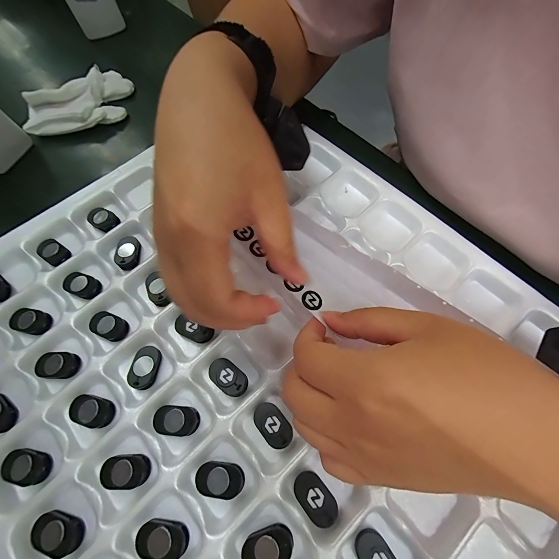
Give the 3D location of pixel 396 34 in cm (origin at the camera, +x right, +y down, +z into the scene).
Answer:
(8.1, -17.0, 20.1)

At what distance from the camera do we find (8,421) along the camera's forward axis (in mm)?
194

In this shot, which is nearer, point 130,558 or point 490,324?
point 130,558

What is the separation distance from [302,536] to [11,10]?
2.445 feet

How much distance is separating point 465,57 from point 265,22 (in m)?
0.16

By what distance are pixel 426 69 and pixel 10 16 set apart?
0.63m

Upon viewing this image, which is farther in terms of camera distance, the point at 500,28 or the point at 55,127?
the point at 55,127

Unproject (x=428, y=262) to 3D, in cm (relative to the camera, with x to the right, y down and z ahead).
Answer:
(12.0, -1.4, 23.4)

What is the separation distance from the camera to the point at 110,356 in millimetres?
203

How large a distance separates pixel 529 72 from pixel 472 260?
118 millimetres

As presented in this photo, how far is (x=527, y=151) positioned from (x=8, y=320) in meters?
0.37

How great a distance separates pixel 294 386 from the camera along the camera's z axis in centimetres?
15.7

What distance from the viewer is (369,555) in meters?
0.16

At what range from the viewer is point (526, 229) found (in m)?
0.20

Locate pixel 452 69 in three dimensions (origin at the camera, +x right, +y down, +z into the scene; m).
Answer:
(0.109, -0.132, 0.183)

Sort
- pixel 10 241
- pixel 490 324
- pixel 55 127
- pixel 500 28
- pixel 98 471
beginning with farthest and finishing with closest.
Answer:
pixel 55 127
pixel 10 241
pixel 490 324
pixel 98 471
pixel 500 28

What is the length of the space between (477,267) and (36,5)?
0.70 metres

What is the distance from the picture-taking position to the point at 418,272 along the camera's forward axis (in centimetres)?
23.4

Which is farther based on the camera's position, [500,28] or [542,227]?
[542,227]

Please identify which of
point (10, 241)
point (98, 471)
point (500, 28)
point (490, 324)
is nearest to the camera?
point (500, 28)

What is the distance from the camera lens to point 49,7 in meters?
0.46

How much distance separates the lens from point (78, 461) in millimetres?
177

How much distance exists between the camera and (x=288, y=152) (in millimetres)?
198
